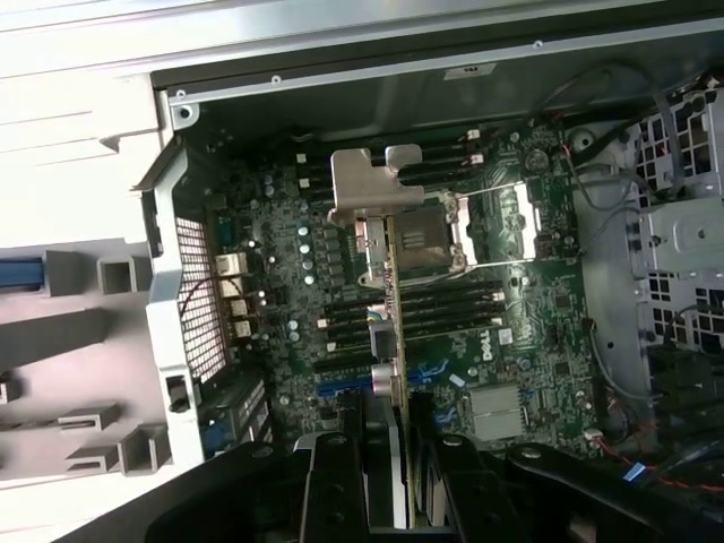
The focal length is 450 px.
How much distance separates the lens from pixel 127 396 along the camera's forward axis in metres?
0.40

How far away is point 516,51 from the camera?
0.762 feet

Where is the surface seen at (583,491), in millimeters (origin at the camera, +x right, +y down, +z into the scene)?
(43, 41, 85)

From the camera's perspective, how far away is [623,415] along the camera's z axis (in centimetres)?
38.6

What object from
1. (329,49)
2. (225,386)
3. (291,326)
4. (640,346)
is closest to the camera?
(329,49)

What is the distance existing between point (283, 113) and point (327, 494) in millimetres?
263

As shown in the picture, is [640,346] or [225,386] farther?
[640,346]

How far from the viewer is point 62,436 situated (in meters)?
0.40

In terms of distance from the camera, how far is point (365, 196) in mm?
134

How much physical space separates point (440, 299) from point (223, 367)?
18.5cm

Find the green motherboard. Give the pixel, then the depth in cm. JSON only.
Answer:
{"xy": [542, 307], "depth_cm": 38.5}

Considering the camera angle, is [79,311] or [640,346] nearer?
[79,311]

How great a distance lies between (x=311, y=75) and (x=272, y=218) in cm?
16.6

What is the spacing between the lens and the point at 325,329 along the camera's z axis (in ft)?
1.23

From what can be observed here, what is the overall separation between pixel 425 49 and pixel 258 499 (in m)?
0.22

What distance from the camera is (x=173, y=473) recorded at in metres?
0.41

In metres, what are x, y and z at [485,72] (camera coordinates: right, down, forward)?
(0.078, -0.128, 0.276)

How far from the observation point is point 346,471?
0.09 metres
